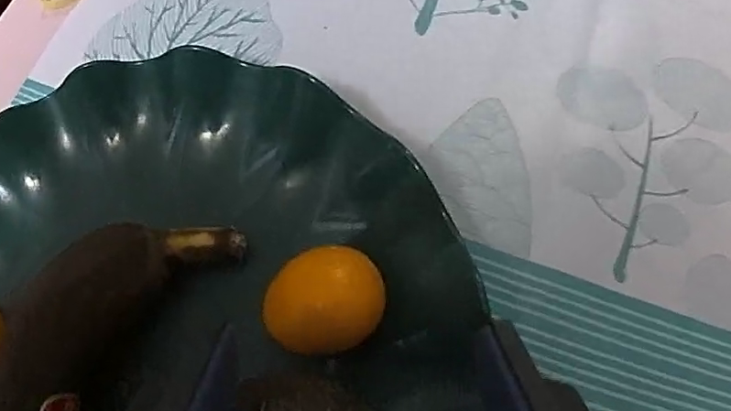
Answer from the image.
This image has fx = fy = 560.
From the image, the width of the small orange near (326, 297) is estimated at 34 mm.
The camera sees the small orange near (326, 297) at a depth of 150 mm.
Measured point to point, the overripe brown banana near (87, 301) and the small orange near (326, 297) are 75 mm apart.
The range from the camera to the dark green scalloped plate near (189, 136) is 197 mm.
